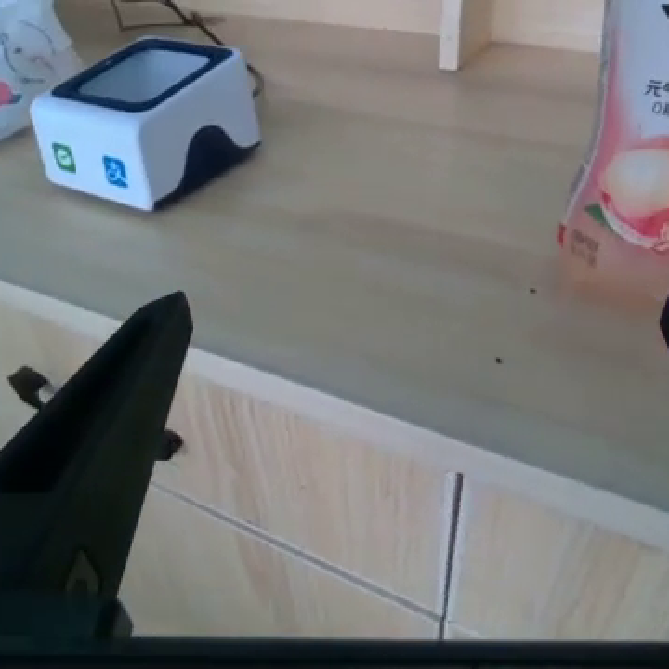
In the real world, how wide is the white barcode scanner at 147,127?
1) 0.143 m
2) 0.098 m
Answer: 1
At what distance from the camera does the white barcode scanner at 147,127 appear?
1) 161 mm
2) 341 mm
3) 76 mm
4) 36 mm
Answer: 2
